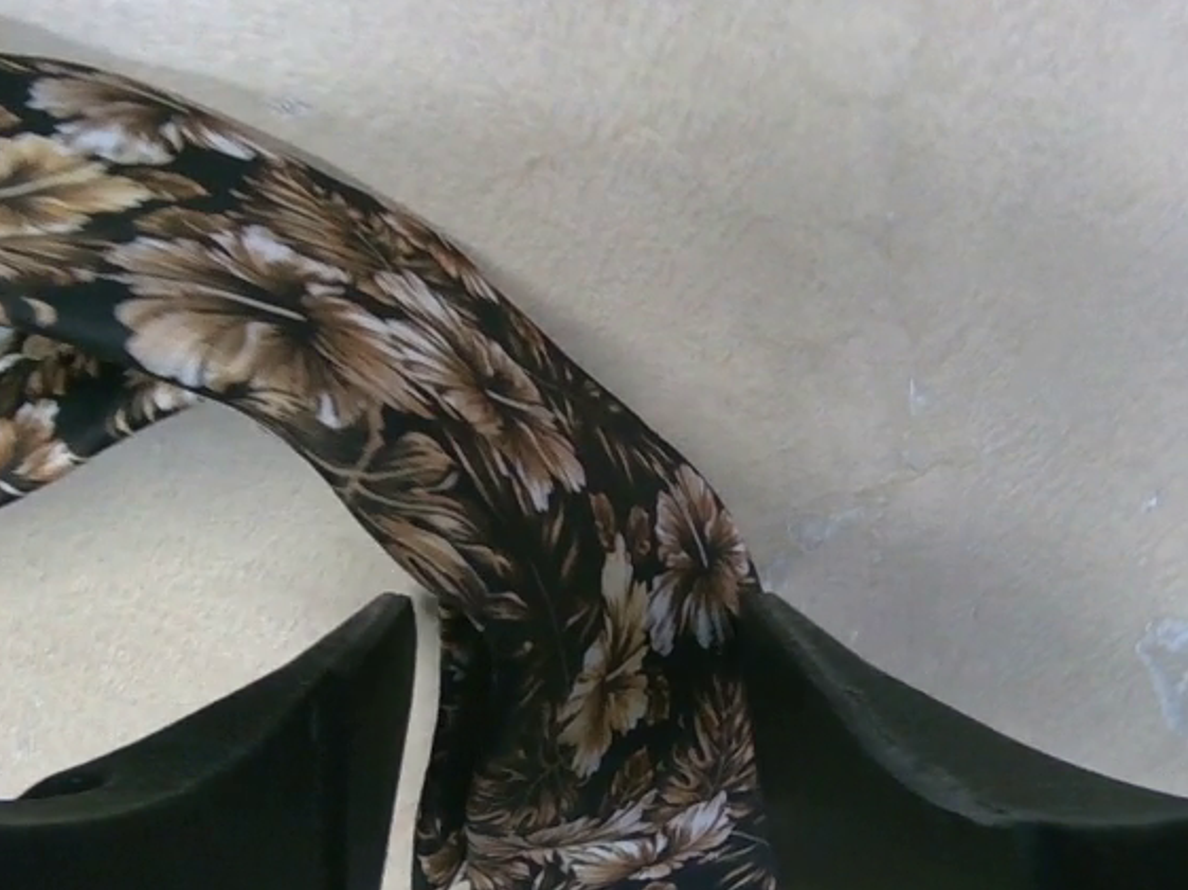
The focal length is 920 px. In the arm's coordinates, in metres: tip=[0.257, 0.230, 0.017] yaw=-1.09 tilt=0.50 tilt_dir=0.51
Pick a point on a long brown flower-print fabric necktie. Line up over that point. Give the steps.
Long brown flower-print fabric necktie: at (123, 265)
Going straight down, the gripper lands at: (576, 613)
Error right in the picture ≈ -0.039 m
Error up in the picture ≈ 0.061 m
Picture right, in the arm's axes = (cos(yaw), sin(yaw)) = (cos(-1.09), sin(-1.09)) = (0.462, -0.887)
Picture up, in the arm's axes = (-sin(yaw), cos(yaw)) = (0.887, 0.462)
Move = error right × picture right + error up × picture up = -0.039 × (0.462, -0.887) + 0.061 × (0.887, 0.462) = (0.036, 0.063) m
New position = tip + move = (0.257, 0.230) + (0.036, 0.063) = (0.293, 0.293) m
Length of the move = √(0.036² + 0.063²) = 0.073 m
Lined up before the move (within 0.02 m)? 0.073 ≥ 0.02, so no
